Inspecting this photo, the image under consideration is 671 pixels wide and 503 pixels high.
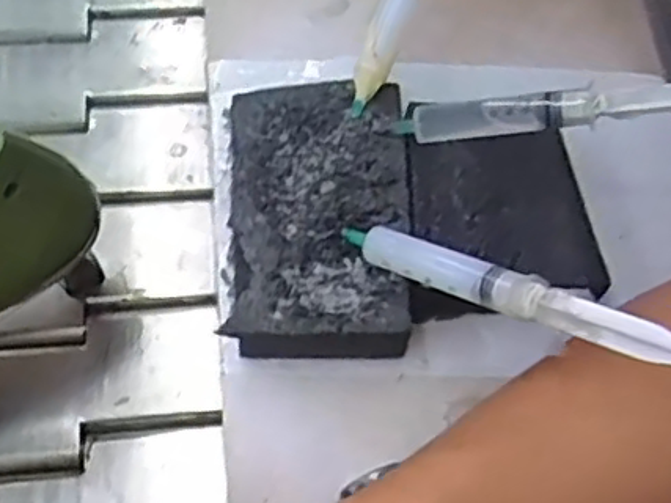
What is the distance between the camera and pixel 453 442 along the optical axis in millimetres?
311

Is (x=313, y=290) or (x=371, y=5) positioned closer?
(x=313, y=290)

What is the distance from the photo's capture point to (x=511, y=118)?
0.389 meters

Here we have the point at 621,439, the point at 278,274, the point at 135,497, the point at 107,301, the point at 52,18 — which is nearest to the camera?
the point at 621,439

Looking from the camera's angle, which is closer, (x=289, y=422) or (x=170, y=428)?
(x=289, y=422)

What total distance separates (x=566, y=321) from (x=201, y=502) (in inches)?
7.98

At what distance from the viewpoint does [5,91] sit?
513 mm

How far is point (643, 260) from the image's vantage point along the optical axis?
43.7 cm

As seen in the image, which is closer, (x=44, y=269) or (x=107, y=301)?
(x=44, y=269)

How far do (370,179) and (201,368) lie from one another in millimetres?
133

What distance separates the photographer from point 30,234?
37.0cm

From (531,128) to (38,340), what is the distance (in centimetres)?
26.7

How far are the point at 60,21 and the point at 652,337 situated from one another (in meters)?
0.403

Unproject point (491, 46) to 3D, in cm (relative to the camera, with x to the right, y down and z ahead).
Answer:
(8.7, -11.4, 48.6)

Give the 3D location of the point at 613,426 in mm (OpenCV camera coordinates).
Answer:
(100, 63, 311)

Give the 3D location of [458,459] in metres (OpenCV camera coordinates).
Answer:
(0.043, 0.072, 0.304)

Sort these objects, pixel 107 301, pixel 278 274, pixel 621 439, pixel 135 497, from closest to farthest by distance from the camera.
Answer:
pixel 621 439 < pixel 278 274 < pixel 135 497 < pixel 107 301

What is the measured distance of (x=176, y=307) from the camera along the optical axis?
46.4 cm

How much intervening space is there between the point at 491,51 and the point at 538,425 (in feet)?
0.803

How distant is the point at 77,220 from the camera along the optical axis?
389 mm

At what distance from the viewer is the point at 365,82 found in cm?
41.5

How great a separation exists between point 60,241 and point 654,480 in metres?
0.259

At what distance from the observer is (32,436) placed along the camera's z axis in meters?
0.438
